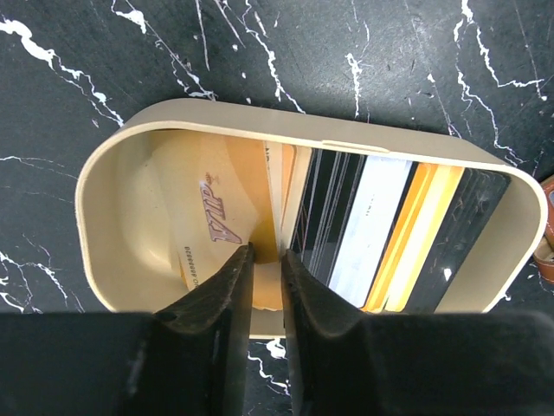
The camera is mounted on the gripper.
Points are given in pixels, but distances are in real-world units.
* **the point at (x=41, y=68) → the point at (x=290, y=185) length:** 110 millimeters
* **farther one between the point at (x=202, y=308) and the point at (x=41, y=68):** the point at (x=41, y=68)
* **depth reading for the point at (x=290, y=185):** 137 millimeters
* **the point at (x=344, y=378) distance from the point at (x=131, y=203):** 140 millimeters
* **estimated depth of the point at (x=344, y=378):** 37 millimeters
